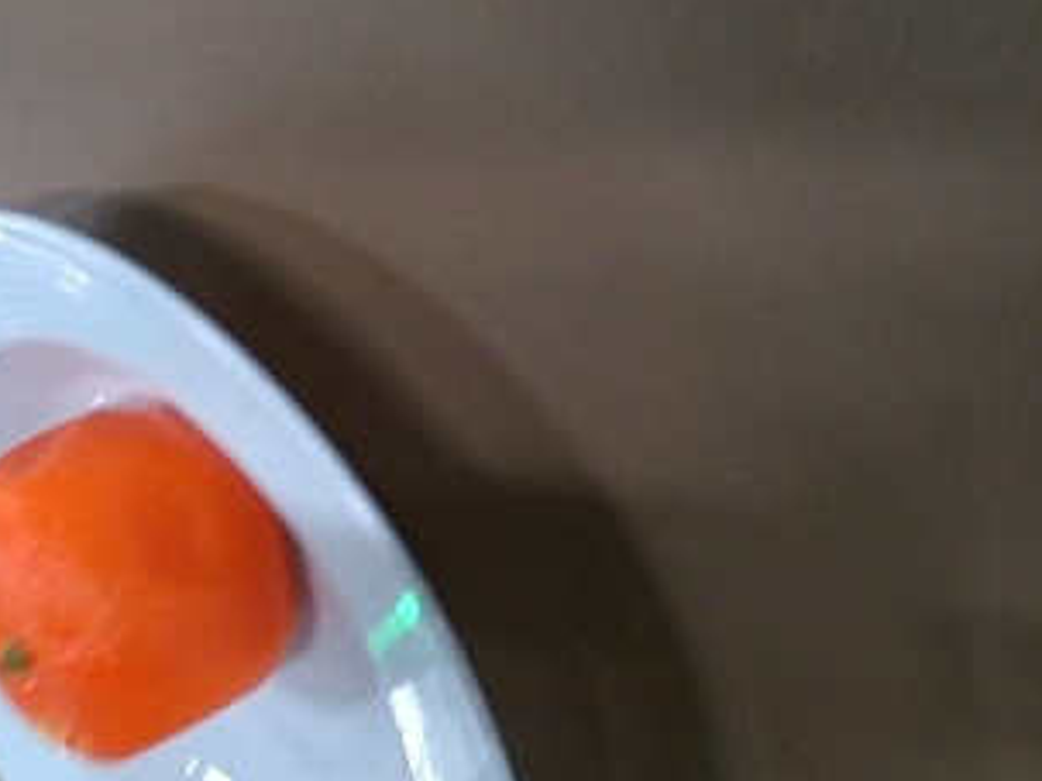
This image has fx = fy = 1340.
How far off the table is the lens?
16.2 cm

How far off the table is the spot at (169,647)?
4.2 cm

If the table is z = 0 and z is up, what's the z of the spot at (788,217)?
0.0 cm

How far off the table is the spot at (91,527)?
4.4 cm

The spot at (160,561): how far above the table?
3.8 cm

